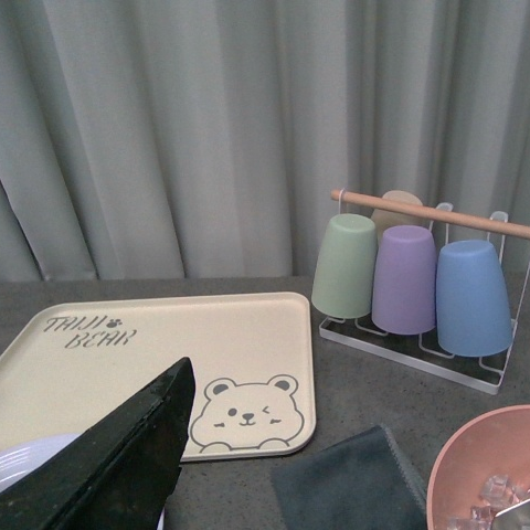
Sideways, where's the pink bowl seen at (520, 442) compared to the fingertips? Round it.
right: 6 inches
Before grasping, in my camera's picture, do I need to go up or down to point straight at the pink bowl?
down
Compute the depth of the pink bowl in camera coordinates. Round it.
14 inches
